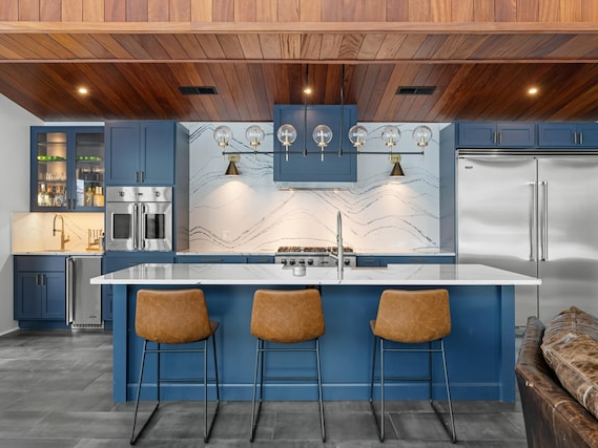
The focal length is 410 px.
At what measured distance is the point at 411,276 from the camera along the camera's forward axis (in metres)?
2.74

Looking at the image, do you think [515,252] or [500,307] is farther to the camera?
[515,252]

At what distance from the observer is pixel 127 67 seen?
12.7 feet

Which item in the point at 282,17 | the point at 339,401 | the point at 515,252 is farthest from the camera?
the point at 515,252

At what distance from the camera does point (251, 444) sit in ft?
7.60

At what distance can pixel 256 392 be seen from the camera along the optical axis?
9.38ft

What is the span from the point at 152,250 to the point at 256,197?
58.2 inches

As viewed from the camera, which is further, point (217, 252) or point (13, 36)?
point (217, 252)

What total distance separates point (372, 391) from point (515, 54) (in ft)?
7.78

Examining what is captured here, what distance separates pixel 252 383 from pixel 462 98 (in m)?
3.71

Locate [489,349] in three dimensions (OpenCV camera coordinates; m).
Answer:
(1.34, 0.89, 2.92)

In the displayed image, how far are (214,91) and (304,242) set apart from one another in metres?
2.18

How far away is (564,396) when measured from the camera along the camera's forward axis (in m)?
1.14

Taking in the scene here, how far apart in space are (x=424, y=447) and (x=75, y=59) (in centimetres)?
311

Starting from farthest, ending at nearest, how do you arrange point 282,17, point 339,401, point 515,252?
point 515,252 → point 339,401 → point 282,17

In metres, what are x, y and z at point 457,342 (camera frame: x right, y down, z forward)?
(1.12, 0.84, 2.92)

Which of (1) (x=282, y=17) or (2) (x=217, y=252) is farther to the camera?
(2) (x=217, y=252)

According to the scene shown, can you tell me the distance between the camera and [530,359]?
1.39m

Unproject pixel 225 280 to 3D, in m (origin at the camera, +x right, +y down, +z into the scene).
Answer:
(-0.45, 0.34, 2.51)

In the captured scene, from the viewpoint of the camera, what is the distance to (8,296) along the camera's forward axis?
4755 millimetres

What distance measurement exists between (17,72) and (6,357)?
108 inches

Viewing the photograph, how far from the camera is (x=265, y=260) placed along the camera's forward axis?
478 centimetres

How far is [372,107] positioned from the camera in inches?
192
